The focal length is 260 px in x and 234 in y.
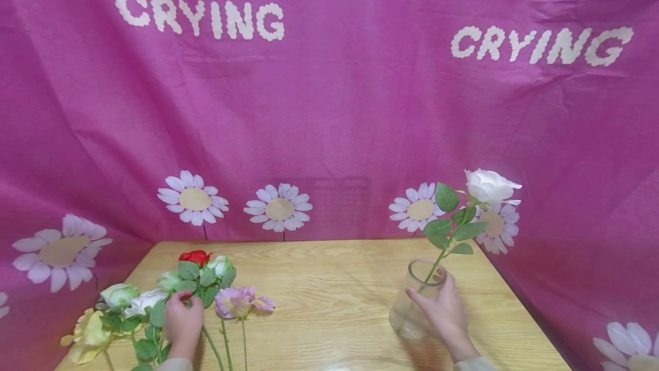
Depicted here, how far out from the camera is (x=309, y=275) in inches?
27.37

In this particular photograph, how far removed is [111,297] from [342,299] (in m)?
0.517

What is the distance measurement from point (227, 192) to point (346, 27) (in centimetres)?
48.2

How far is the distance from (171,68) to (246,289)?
52.7cm

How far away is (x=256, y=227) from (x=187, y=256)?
0.626 ft

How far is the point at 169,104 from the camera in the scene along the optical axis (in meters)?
0.501

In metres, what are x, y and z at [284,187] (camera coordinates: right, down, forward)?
(-0.107, 0.005, 0.681)

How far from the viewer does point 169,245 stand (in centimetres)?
77.9

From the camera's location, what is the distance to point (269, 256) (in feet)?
2.452

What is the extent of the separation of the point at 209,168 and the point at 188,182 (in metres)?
0.105

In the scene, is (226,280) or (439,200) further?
(226,280)

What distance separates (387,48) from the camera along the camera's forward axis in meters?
0.491

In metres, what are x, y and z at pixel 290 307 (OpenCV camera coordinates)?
(-0.081, 0.317, 0.605)

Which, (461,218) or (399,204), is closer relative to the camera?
(461,218)

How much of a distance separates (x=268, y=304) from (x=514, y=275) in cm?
61.8

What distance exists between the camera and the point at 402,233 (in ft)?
2.624

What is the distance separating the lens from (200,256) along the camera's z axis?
2.247ft

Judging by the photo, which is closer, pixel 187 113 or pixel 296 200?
pixel 187 113

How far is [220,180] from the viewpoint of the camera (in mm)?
625

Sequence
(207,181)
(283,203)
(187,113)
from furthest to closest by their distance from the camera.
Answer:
(283,203) → (207,181) → (187,113)

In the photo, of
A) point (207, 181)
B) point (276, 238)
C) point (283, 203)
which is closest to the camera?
point (207, 181)

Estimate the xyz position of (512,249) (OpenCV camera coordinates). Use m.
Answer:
(0.472, 0.177, 0.651)

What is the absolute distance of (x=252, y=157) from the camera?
2.023 ft
